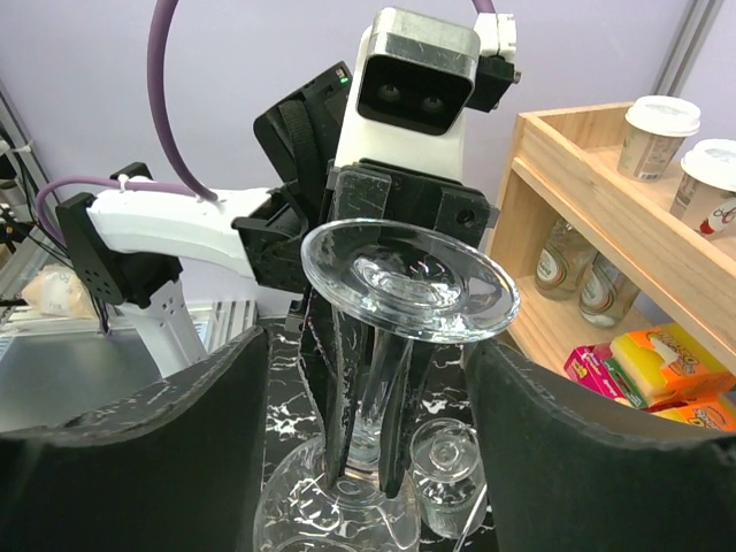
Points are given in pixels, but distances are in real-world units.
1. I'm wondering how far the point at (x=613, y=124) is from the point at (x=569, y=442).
Roughly 61.0 cm.
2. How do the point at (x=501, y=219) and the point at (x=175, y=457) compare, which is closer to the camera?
The point at (x=175, y=457) sits closer.
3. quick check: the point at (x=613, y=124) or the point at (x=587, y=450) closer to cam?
The point at (x=587, y=450) is closer to the camera.
